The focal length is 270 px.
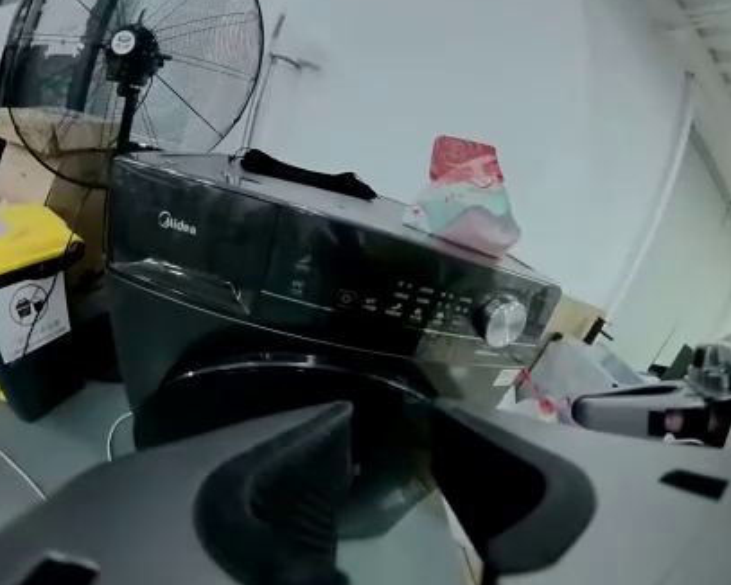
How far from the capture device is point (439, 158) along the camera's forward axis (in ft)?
1.412

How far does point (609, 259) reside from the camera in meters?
1.183

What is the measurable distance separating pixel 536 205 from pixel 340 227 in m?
1.112

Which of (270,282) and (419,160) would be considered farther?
(419,160)

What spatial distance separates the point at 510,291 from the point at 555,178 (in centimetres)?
103.7

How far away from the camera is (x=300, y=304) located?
0.283 metres

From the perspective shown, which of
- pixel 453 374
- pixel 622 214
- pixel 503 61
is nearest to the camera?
pixel 453 374

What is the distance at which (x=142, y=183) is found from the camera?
0.223 meters

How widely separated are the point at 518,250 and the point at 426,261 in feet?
3.368

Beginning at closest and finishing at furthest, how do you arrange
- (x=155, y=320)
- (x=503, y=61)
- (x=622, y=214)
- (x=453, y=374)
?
(x=155, y=320) < (x=453, y=374) < (x=503, y=61) < (x=622, y=214)

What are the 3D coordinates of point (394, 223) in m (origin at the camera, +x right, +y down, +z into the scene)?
(0.034, -0.084, 0.319)

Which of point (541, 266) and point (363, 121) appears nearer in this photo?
point (363, 121)

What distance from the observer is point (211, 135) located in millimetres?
790

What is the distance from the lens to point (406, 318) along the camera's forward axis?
30.2 cm

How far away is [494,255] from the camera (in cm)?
32.8

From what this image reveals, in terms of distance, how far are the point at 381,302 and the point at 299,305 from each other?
0.288 ft

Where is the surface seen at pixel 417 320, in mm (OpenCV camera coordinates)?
(59, 32, 305)

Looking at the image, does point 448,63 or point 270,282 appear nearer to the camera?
point 270,282

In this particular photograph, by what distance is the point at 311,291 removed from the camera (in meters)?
0.279

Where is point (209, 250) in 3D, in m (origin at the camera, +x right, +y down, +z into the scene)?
(-0.159, -0.041, 0.256)

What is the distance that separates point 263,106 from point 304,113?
0.474 feet

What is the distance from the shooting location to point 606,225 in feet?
3.561

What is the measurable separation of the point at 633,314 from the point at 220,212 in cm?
258.8
